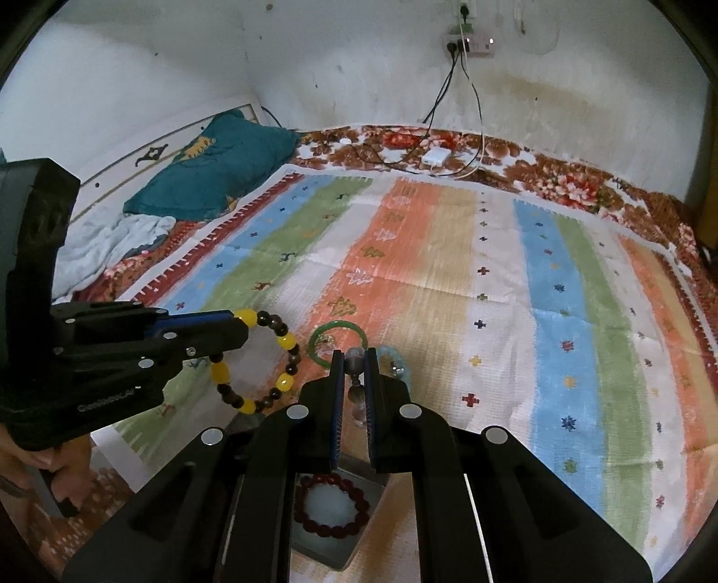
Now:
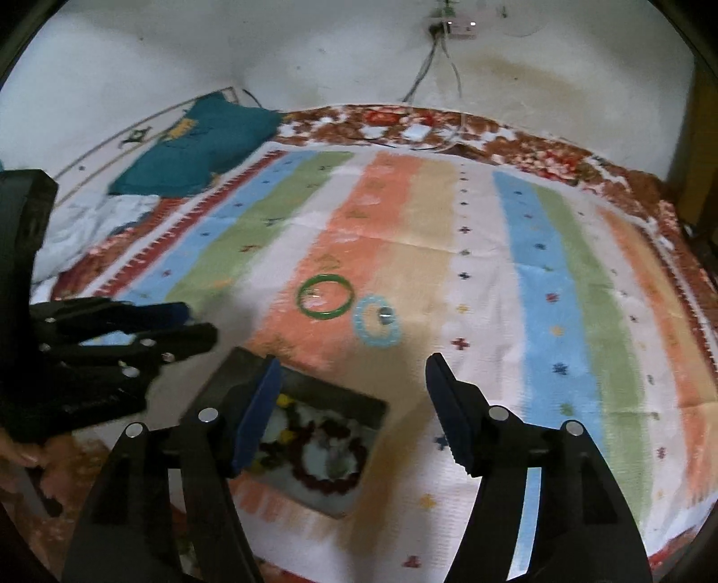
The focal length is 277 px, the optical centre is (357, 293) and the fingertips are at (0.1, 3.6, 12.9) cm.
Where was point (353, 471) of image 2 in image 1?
[353, 521]
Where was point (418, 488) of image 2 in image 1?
[414, 541]
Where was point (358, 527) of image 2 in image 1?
[356, 572]
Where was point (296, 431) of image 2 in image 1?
[301, 479]
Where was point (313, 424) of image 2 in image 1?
[317, 475]
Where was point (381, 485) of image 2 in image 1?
[381, 537]
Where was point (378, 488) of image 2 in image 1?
[378, 540]
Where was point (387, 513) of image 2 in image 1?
[384, 562]
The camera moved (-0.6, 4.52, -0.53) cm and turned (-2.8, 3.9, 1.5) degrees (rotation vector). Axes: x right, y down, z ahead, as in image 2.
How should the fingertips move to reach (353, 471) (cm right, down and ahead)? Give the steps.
In image 1: (353, 521)
Lens distortion: too large to triangulate
Estimated depth: about 20.1 cm
Right of the camera: about -0.4 cm
Down from the camera: about 15.2 cm
From the fingertips = (right, down, depth) - fingertips = (-0.4, 15.2, 20.1) - (0.1, 3.6, 12.9) = (-0.5, 11.6, 7.2) cm
Between the fingers? no
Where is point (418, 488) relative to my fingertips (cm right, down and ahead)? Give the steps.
In image 1: (414, 541)
Lens distortion: too large to triangulate
Estimated depth: about 18.4 cm
Right of the camera: about 5.0 cm
Down from the camera: about 16.2 cm
From the fingertips = (right, down, depth) - fingertips = (5.0, 16.2, 18.4) - (0.1, 3.6, 12.9) = (4.9, 12.6, 5.5) cm
Between the fingers? no
